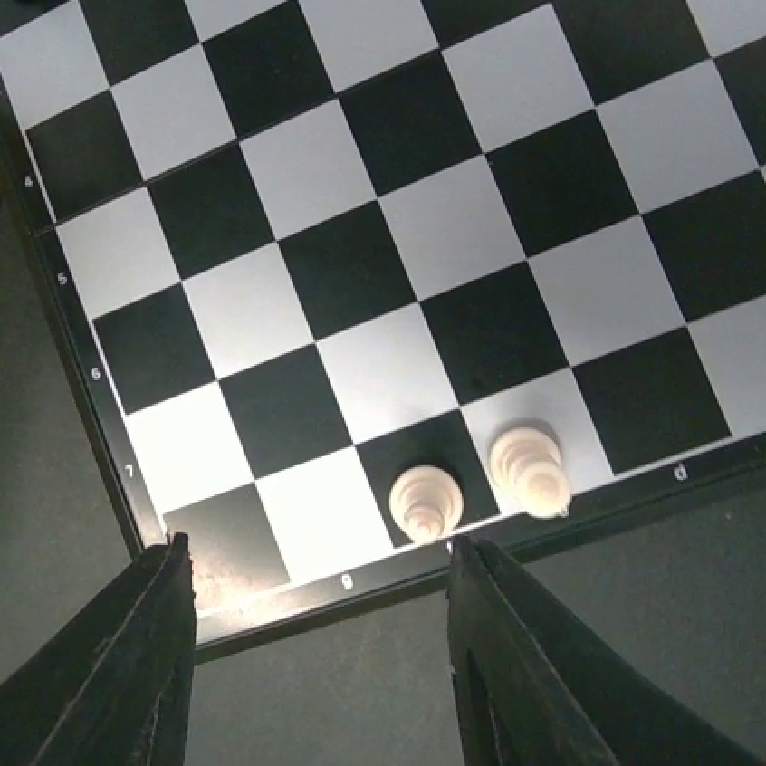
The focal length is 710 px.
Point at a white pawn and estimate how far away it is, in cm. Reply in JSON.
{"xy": [426, 502], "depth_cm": 18.4}
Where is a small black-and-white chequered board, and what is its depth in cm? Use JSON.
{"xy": [399, 178], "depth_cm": 20.1}
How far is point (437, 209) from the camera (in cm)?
19.8
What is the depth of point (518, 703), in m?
0.07
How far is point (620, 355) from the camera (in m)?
0.19
